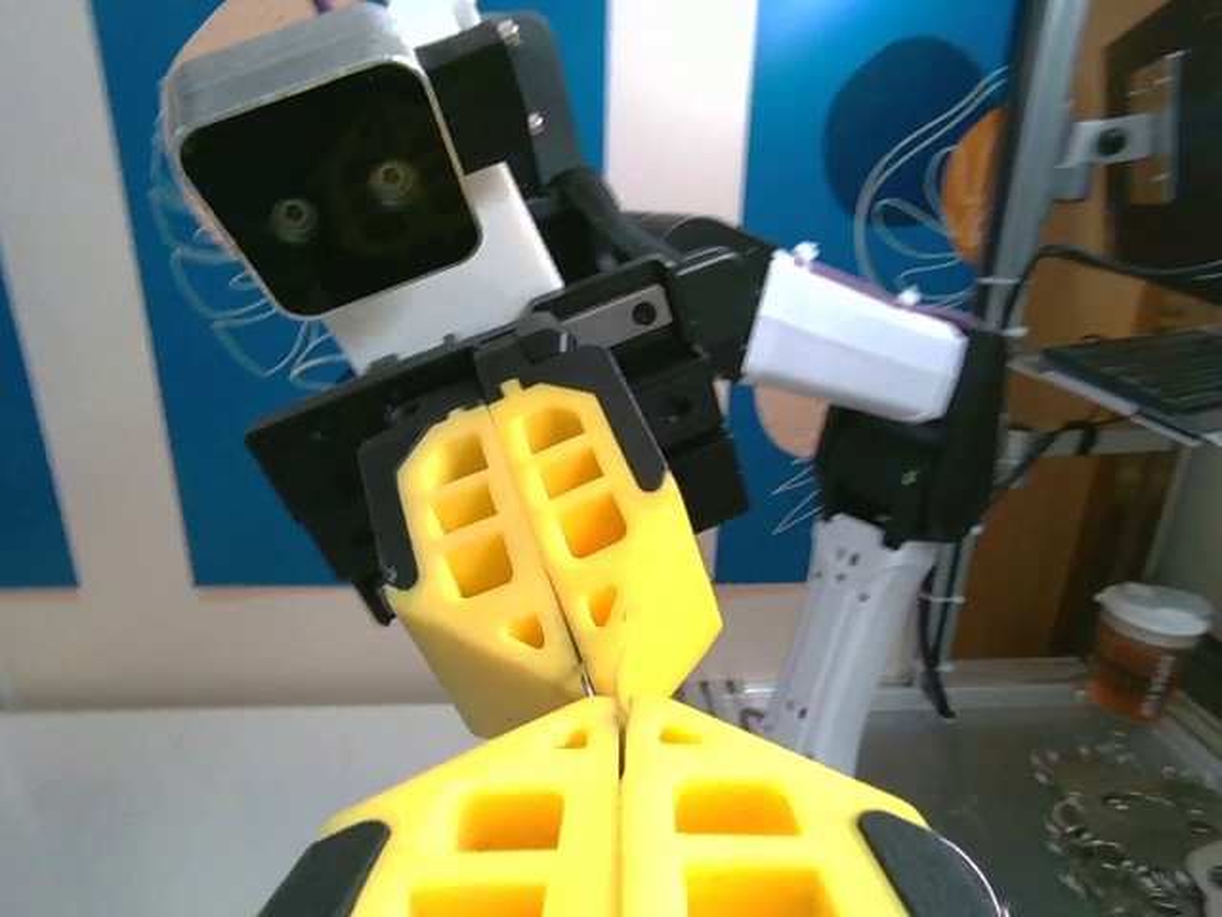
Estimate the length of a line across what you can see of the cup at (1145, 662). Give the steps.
Actual span ≈ 14.6 cm
Edges: (1137, 719), (1157, 587)
Apparent span = √((1157 - 1137)² + (719 - 587)²) = 134 px
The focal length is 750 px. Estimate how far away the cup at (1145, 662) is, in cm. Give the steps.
Distance = focal length × actual span / apparent span = 750 × 14.6 / 134 = 81.7 cm
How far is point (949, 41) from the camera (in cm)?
63.9
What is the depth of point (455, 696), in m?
0.118
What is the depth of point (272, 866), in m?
0.605
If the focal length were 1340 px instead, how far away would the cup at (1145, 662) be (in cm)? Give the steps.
Distance = focal length × actual span / apparent span = 1340 × 14.6 / 134 = 146.0 cm
